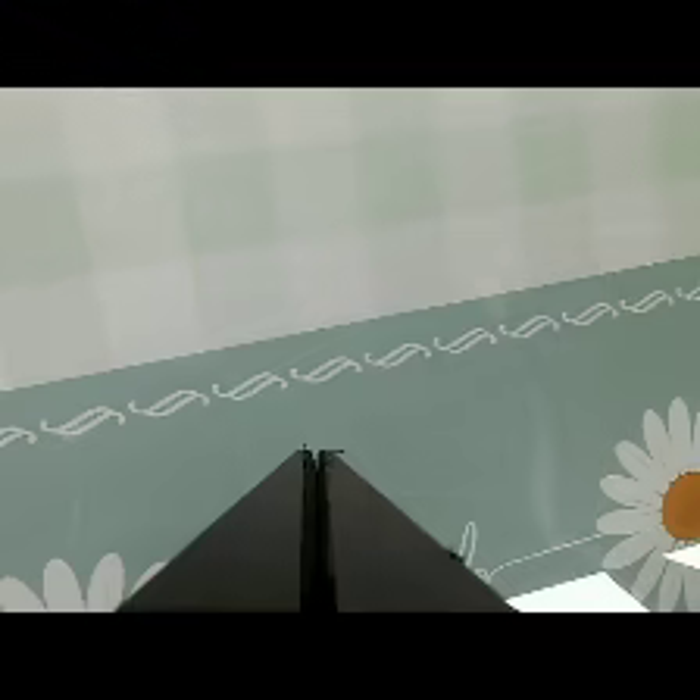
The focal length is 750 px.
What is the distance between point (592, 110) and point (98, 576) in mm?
312

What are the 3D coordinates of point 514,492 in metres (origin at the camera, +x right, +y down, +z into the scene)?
(0.092, 0.064, 0.369)

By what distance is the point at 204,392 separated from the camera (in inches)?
12.45

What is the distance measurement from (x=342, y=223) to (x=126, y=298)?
0.321 feet

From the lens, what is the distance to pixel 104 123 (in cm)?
29.5

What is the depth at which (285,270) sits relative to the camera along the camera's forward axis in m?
0.323

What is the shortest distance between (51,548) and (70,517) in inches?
0.56

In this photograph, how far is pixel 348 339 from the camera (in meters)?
0.335

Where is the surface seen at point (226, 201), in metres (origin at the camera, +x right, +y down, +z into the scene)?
(-0.041, -0.067, 0.313)

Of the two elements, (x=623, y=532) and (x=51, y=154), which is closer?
(x=51, y=154)

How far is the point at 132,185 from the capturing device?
30.0 cm

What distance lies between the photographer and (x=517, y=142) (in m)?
0.354

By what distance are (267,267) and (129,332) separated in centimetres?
6.4

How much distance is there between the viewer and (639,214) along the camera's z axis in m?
0.379

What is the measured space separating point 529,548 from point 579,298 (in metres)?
0.127

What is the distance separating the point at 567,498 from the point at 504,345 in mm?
87

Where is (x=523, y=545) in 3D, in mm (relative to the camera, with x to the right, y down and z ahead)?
(98, 91, 374)

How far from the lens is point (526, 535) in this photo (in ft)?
1.225

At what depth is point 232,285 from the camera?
1.038 ft
